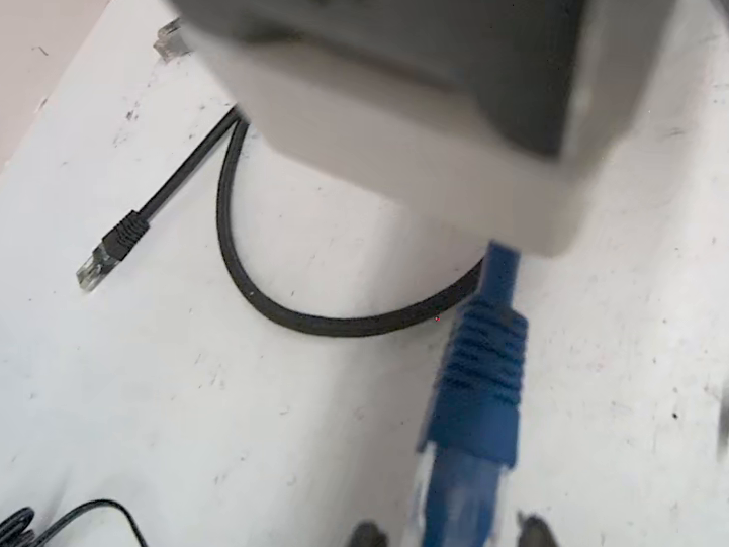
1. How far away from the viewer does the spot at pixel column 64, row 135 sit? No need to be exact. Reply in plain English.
In this image, the depth of the spot at pixel column 64, row 135 is roughly 47 centimeters.
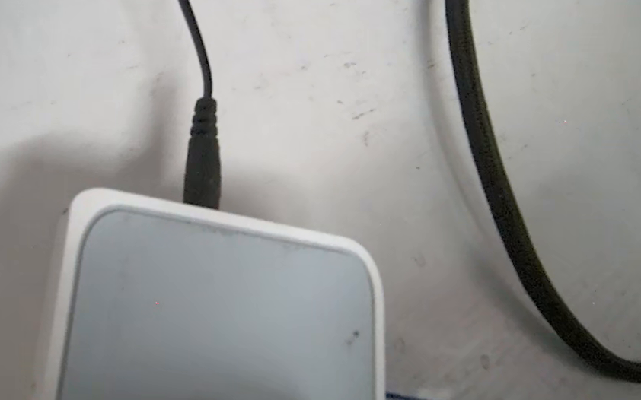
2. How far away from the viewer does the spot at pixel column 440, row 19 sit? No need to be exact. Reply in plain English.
In this image, the depth of the spot at pixel column 440, row 19 is roughly 19 centimeters.
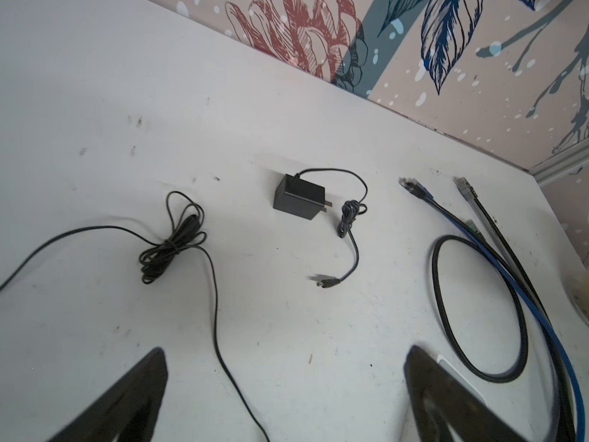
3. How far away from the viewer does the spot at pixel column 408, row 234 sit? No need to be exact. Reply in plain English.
In this image, the depth of the spot at pixel column 408, row 234 is roughly 36 centimeters.
